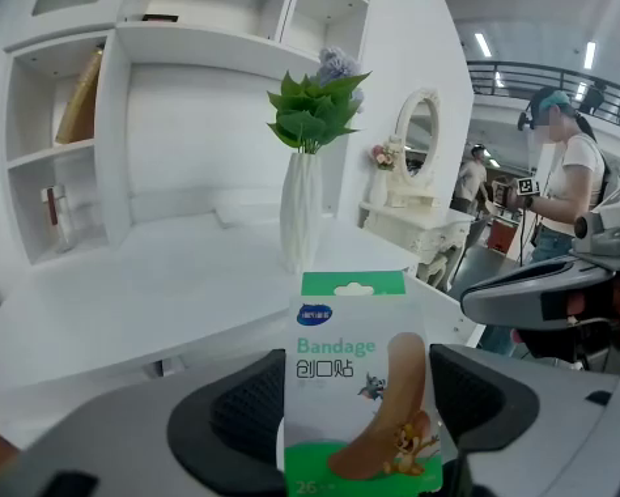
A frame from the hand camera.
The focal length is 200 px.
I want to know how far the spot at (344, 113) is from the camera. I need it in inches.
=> 9.9 in
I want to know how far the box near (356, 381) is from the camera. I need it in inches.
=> 2.9 in
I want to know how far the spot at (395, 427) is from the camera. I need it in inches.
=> 2.5 in
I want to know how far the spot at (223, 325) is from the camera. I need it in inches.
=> 9.8 in
